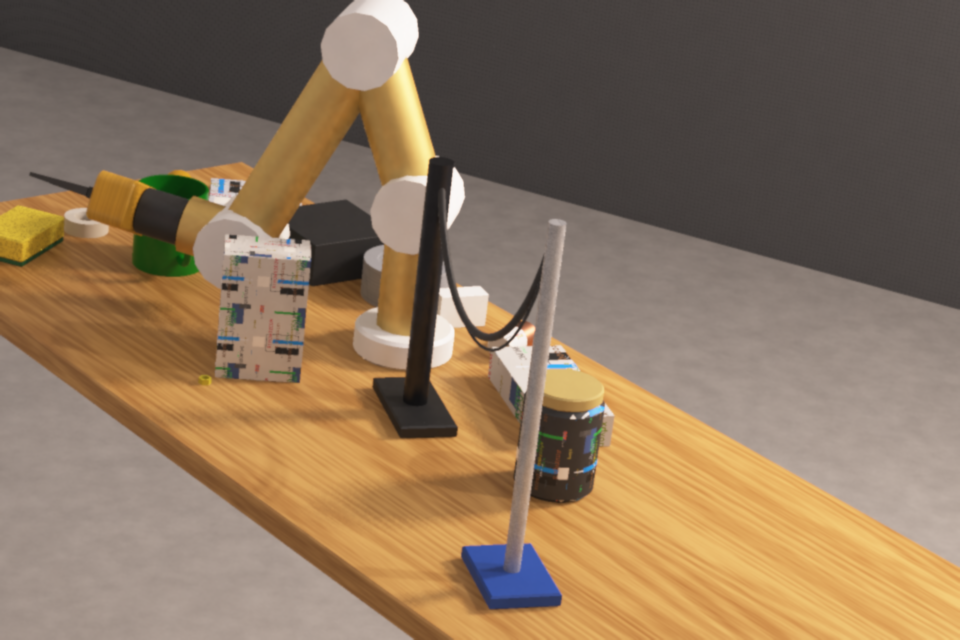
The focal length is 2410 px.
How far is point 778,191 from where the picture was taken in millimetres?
5442

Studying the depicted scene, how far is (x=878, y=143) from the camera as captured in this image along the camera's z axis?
5300mm

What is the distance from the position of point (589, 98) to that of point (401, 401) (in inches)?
116.82

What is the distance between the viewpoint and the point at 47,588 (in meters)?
3.812

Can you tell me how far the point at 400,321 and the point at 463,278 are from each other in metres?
2.383

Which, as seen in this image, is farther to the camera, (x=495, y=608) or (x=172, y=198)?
(x=172, y=198)

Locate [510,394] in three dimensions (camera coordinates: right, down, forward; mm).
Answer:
(35, 85, 2738)

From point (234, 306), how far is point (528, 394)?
1.730 ft

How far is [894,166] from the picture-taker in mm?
5301

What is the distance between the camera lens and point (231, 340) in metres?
2.716

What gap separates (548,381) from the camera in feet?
8.298

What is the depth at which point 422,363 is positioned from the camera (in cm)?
266.7

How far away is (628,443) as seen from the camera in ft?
8.842

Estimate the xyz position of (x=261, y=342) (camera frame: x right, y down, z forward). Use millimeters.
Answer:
(-247, 25, 2720)

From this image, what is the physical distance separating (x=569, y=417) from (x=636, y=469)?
0.171m

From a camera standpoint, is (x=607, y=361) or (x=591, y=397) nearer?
(x=591, y=397)

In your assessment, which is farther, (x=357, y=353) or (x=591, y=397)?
(x=357, y=353)
